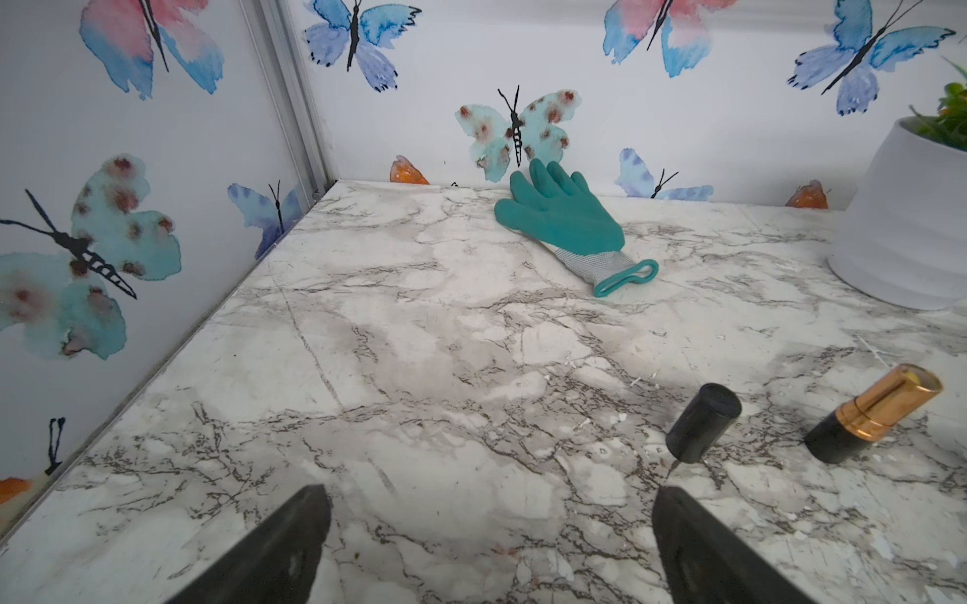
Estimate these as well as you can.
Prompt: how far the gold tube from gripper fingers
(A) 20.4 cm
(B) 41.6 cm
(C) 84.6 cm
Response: (A)

